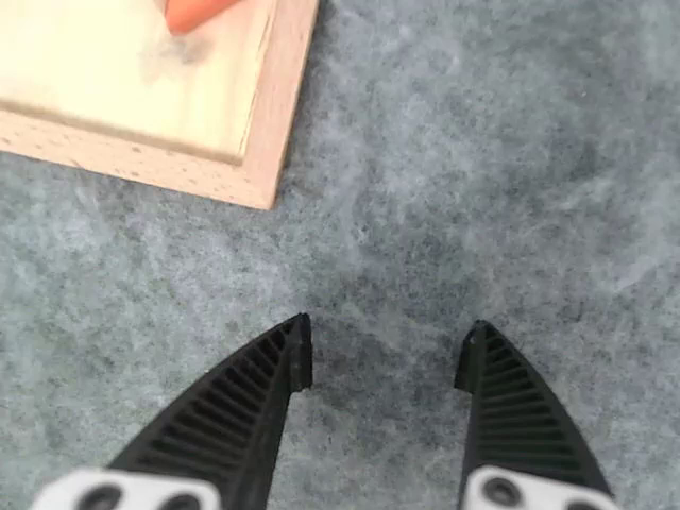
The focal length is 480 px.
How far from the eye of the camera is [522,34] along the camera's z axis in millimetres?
132

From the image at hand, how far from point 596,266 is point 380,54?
8.6 cm

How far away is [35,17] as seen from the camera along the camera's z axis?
4.73 inches

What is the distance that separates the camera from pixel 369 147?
0.132m

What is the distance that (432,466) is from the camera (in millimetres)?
142

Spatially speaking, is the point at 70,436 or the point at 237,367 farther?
the point at 70,436

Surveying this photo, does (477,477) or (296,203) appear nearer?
(477,477)

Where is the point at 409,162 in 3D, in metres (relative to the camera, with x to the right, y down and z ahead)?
(0.021, -0.024, 0.133)

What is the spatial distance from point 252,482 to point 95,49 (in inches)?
4.28

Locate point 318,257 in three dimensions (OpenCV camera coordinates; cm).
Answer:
(-0.5, 0.2, 13.4)

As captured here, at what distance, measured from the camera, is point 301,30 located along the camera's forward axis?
12.1 centimetres

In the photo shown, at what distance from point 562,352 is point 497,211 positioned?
46 mm

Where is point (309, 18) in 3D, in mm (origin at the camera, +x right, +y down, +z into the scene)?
(-6, -58, 121)

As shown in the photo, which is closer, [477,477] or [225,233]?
[477,477]

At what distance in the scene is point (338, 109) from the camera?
5.14 inches

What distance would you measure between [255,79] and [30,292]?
8.2cm

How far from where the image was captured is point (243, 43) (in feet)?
0.408

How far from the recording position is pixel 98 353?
132mm

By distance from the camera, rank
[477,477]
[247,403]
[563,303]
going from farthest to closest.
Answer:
[563,303] → [247,403] → [477,477]

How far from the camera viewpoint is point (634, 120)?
0.447 ft

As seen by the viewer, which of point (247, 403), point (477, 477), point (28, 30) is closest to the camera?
point (477, 477)

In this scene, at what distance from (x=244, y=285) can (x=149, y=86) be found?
57 millimetres

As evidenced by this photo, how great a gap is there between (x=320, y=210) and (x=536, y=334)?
72 mm
